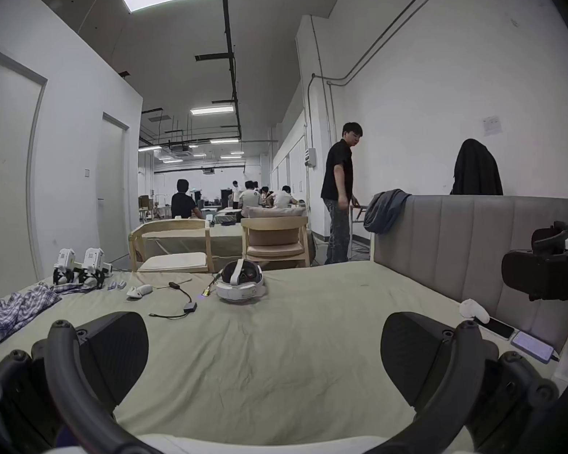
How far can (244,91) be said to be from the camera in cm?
580.8

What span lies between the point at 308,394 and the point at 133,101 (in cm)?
443.1

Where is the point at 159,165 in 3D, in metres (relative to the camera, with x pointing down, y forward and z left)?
(-2.138, 6.145, 4.335)

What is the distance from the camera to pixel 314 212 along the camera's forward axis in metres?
4.385

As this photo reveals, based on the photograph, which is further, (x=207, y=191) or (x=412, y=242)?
(x=207, y=191)

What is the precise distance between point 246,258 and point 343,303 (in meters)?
1.096

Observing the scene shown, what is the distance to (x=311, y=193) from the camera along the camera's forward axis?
14.783ft

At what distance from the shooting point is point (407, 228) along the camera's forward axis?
848 millimetres

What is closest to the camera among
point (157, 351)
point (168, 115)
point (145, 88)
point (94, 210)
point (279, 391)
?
point (279, 391)

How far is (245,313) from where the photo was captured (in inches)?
24.94

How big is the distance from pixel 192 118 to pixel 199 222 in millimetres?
6836

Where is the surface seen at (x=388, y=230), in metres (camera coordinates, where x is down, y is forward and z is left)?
(0.025, 0.984, -0.538)

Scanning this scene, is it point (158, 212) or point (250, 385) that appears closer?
point (250, 385)

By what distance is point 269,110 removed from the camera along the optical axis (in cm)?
685.2

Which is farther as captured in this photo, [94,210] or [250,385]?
[94,210]

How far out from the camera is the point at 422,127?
191.7 cm

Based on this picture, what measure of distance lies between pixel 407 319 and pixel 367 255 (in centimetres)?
309.3

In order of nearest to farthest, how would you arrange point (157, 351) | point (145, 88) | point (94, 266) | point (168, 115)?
point (157, 351), point (94, 266), point (145, 88), point (168, 115)

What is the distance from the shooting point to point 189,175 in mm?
6329

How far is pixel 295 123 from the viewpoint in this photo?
17.002 ft

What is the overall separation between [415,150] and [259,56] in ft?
16.164

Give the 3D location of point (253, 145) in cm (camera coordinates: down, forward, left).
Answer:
(-286.3, 683.4, 105.0)

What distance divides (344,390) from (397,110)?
3068 millimetres
